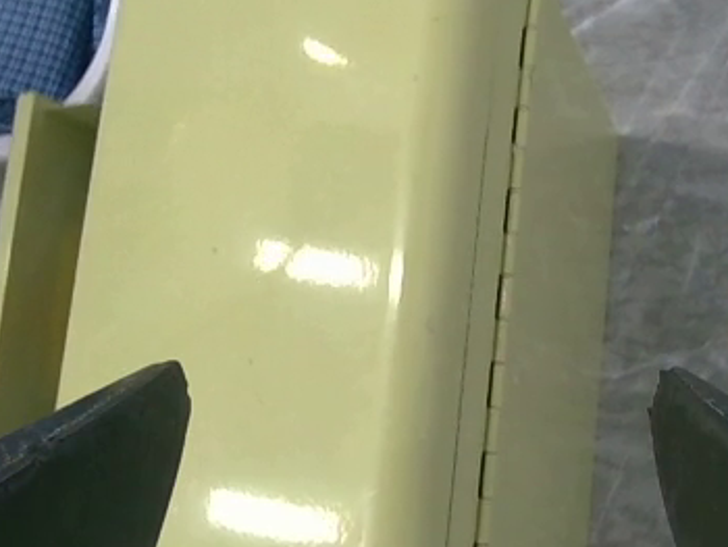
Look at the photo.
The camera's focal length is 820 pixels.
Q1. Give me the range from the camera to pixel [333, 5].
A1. 242 mm

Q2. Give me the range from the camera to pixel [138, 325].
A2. 266 mm

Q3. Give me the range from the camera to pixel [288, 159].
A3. 242 mm

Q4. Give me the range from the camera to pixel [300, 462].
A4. 222 mm

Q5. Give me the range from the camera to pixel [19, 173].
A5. 378 mm

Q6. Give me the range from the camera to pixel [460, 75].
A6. 221 mm

